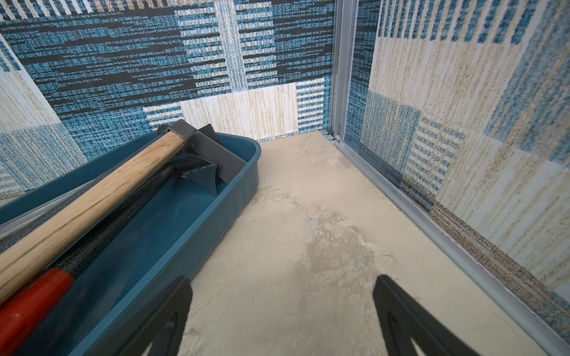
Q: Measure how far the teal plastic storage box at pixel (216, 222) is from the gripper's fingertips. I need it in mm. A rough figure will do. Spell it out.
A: one hundred forty-nine millimetres
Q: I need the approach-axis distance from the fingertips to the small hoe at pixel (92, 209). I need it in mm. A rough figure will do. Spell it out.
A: eighty-two millimetres
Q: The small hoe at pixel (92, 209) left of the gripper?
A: yep
